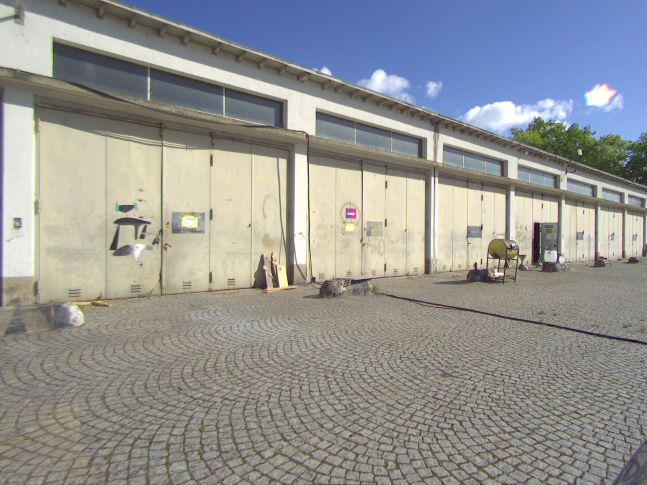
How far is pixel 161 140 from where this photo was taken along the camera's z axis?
348 inches

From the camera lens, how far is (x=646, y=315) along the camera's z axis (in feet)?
24.9

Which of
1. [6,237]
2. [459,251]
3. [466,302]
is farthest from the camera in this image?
[459,251]

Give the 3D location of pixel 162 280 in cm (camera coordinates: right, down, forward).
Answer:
(-349, 79, 888)

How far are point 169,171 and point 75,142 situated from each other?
177cm

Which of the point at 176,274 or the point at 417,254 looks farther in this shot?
the point at 417,254

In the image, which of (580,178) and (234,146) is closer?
(234,146)

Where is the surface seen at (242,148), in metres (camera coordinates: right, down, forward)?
(-2.01, -2.25, 10.03)

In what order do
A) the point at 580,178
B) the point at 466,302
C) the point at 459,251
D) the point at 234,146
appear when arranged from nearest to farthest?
the point at 466,302 → the point at 234,146 → the point at 459,251 → the point at 580,178

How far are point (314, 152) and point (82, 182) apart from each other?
5.73 meters

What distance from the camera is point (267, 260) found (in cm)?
1037

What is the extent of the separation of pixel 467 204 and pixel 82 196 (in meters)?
13.4

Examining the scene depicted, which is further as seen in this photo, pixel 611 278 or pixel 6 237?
pixel 611 278

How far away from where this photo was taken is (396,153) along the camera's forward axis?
12810 mm

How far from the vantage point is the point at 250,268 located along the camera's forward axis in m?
10.2

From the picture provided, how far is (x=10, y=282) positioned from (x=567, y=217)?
2483cm

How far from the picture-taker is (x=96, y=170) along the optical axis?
8098 mm

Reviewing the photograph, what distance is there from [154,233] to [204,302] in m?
2.01

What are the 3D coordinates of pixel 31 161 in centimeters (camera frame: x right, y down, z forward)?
(-521, -139, 738)

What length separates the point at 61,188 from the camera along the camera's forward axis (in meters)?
7.75

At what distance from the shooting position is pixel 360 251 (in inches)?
492

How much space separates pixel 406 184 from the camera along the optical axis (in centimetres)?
1384

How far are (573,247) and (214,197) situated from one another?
21992 millimetres
